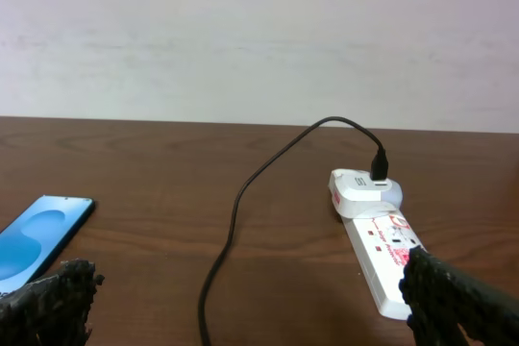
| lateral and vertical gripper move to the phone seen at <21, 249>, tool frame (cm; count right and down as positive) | (-21.9, 12.8) |
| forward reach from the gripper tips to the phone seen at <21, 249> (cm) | 17.6 |
